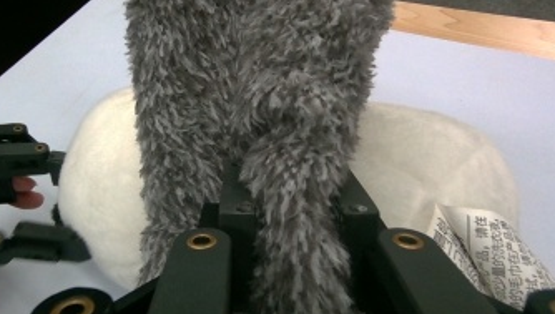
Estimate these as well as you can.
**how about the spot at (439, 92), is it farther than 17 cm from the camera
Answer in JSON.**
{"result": true}

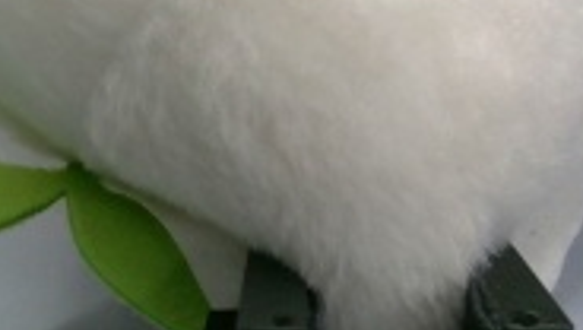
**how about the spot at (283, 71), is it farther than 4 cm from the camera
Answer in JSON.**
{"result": true}

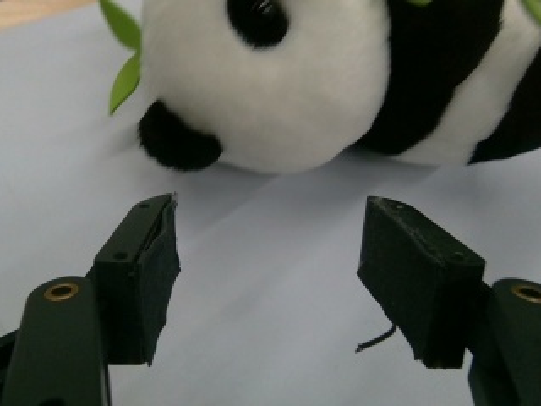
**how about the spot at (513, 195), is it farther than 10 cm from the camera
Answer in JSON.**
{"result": true}

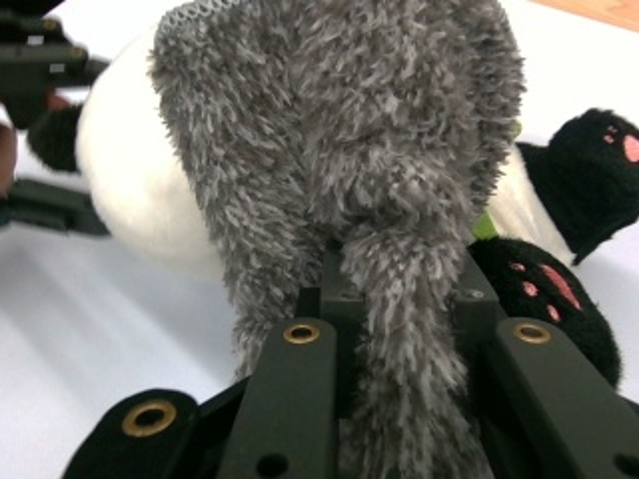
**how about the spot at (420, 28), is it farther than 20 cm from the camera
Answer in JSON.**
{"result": false}

